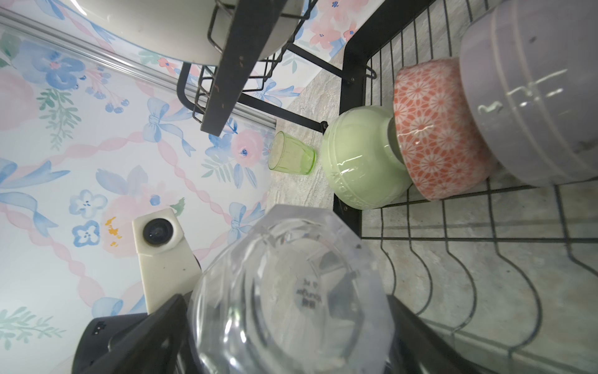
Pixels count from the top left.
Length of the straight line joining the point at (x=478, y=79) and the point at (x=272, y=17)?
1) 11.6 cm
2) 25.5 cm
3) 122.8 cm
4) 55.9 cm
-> 1
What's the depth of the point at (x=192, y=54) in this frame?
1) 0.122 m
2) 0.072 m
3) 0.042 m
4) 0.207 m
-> 1
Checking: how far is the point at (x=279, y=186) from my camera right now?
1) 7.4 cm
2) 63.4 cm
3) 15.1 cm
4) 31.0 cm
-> 2
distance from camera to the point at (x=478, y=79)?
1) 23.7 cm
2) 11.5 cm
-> 2
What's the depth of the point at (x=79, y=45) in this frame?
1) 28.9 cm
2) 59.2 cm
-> 2
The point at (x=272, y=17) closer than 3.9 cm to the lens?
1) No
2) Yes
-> 1
